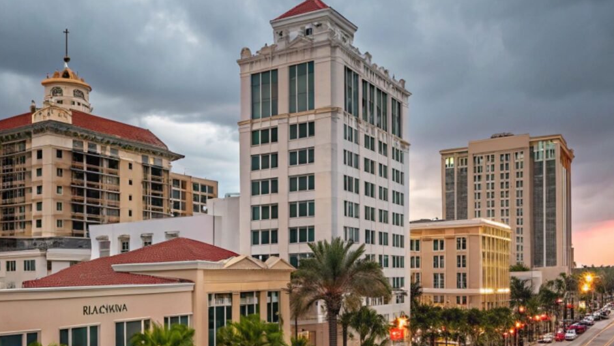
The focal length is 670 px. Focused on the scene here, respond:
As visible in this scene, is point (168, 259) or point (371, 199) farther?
point (371, 199)

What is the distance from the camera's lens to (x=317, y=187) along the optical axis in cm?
6663

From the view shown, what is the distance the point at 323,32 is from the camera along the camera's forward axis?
222 ft

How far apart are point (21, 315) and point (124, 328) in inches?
262

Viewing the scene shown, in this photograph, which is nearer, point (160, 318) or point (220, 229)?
point (160, 318)

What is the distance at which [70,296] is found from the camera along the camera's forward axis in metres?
34.2

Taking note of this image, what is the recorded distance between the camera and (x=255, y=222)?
69.9 meters

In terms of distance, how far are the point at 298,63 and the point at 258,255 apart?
2003 centimetres

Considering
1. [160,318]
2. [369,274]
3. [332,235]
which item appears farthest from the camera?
[332,235]

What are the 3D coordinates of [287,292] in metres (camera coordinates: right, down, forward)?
(-1.48, 8.88, 50.30)

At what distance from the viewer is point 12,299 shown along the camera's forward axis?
31411 mm

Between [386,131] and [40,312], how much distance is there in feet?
170

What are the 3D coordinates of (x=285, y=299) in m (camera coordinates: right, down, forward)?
(-1.63, 9.44, 50.45)

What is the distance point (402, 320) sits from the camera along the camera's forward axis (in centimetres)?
7587

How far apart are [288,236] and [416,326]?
2061cm

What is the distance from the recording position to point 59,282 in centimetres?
4181

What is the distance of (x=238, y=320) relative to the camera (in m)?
45.1

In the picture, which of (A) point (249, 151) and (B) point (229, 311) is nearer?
(B) point (229, 311)

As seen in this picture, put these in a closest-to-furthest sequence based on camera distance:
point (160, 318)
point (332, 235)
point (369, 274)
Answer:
1. point (160, 318)
2. point (369, 274)
3. point (332, 235)

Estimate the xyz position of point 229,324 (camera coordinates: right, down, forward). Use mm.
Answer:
(-4643, 9035, 40137)

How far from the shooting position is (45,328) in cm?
3293

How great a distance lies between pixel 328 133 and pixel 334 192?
229 inches

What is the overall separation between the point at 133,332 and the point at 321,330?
27281mm
